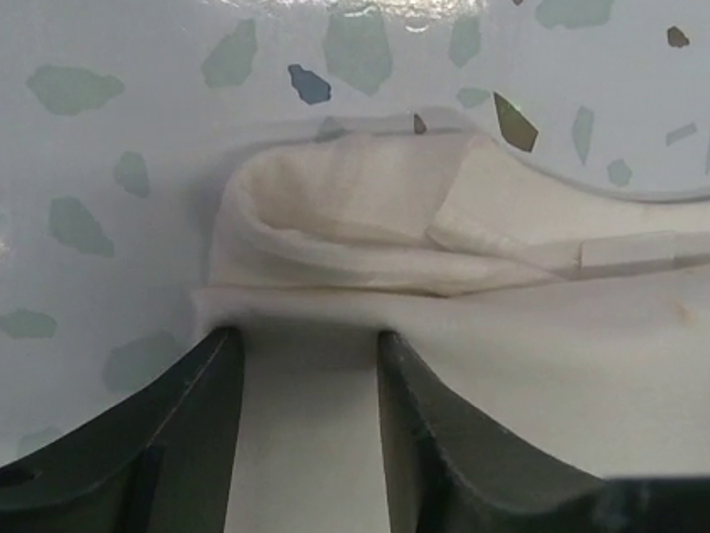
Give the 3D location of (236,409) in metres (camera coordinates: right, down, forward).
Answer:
(-0.025, 0.030, 0.139)

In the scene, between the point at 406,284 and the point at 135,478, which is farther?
the point at 406,284

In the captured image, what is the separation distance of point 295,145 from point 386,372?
0.054m

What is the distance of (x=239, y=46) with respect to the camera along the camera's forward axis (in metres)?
0.135

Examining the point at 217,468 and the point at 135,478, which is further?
the point at 217,468

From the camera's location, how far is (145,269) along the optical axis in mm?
145

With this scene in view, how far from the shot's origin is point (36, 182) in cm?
13.1

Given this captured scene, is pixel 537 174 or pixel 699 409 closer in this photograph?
pixel 537 174

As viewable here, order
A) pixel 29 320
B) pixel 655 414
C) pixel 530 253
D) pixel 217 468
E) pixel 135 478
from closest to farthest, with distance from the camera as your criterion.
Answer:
pixel 135 478, pixel 217 468, pixel 29 320, pixel 530 253, pixel 655 414

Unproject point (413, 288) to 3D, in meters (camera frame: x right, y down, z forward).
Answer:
(0.014, 0.005, 0.156)

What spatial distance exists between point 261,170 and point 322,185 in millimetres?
13

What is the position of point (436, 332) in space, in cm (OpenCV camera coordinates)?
(1.9, 1.5, 15.7)

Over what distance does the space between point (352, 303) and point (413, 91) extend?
5.1 cm

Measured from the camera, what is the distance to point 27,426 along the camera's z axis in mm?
149

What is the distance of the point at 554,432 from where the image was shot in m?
0.184

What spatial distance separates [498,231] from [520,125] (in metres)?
0.027

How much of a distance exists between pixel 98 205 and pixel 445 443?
91 millimetres

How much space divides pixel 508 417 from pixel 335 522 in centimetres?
5.3

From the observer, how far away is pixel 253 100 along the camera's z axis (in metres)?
0.140

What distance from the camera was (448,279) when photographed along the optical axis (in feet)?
0.517

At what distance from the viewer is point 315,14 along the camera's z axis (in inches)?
5.43

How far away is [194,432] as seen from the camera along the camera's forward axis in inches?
3.91

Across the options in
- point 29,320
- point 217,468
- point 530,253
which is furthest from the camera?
point 530,253
